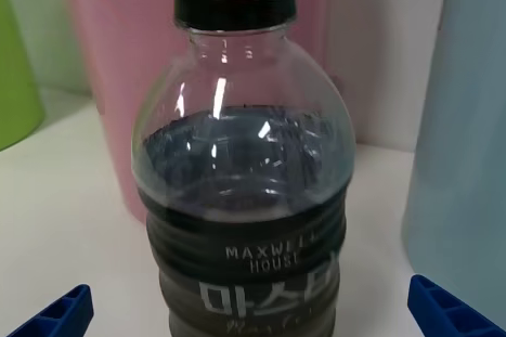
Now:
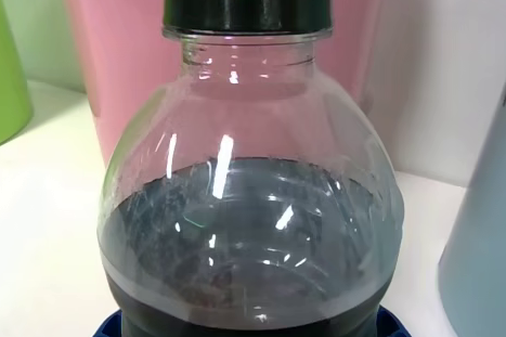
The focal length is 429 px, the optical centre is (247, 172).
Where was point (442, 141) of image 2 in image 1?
[408, 118]
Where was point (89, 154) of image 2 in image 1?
[96, 147]
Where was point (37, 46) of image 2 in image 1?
[46, 56]
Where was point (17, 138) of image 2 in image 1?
[32, 136]
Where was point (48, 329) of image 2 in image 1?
[63, 284]
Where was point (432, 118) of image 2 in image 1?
[398, 97]
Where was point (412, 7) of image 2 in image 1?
out of view
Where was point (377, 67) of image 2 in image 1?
[345, 55]
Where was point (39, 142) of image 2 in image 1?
[51, 139]
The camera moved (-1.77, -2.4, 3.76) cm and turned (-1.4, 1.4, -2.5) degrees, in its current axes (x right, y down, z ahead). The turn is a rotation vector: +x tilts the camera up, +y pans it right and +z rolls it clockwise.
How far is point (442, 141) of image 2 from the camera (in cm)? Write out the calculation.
Same point in image 1: (408, 118)
Lens distortion: small
Without the rotation = (408, 118) rotated by (1.4, -1.4, 2.5) degrees = (399, 115)
Parallax in x = 399 - 442 = -43 px
Pixels from centre = 399 - 247 = 152 px
Depth = (focal length × move right - pixels from centre × move ahead) / parallax = (429 × (-1.77) - 152 × 3.76) / (-43) = (-759.33 - 571.52) / (-43) = -1330.85 / (-43) = 30.9 cm
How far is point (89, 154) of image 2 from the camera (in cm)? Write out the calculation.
Same point in image 1: (96, 147)
Lens distortion: small
Without the rotation = (96, 147) rotated by (1.4, -1.4, 2.5) degrees = (85, 129)
Parallax in y = 129 - 154 = -25 px
Pixels from centre = 129 - 172 = -43 px
Depth = (focal length × move down - pixels from centre × move ahead) / parallax = (429 × (-2.4) - (-43) × 3.76) / (-25) = (-1029.6 - (-161.68)) / (-25) = -867.92 / (-25) = 34.7 cm
